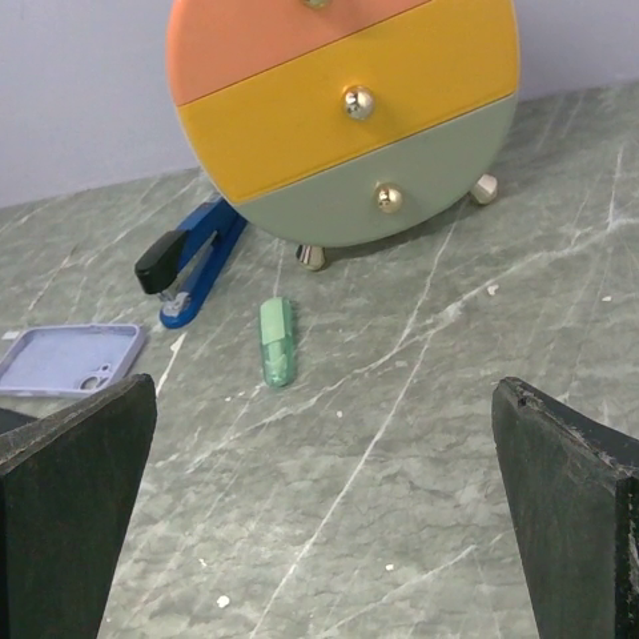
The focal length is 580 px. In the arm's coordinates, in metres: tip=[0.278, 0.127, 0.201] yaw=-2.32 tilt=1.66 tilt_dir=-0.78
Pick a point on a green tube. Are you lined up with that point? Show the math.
Green tube: pixel (274, 316)
Going straight down, the gripper lands at: (470, 626)
Gap right in the image ≈ -0.116 m
Gap up in the image ≈ 0.232 m
Image right, in the arm's axes = (cos(yaw), sin(yaw)) = (cos(-2.32), sin(-2.32)) = (-0.681, -0.732)
Image up, in the arm's axes = (-sin(yaw), cos(yaw)) = (0.732, -0.681)
Move = gap right * image right + gap up * image up = -0.116 * (-0.681, -0.732) + 0.232 * (0.732, -0.681) = (0.249, -0.073) m
Goal = tip + move = (0.278, 0.127) + (0.249, -0.073) = (0.527, 0.054) m
Length of the move = sqrt(0.249^2 + (-0.073)^2) = 0.259 m
Lined up (within 0.02 m)? 0.259 >= 0.02, so no
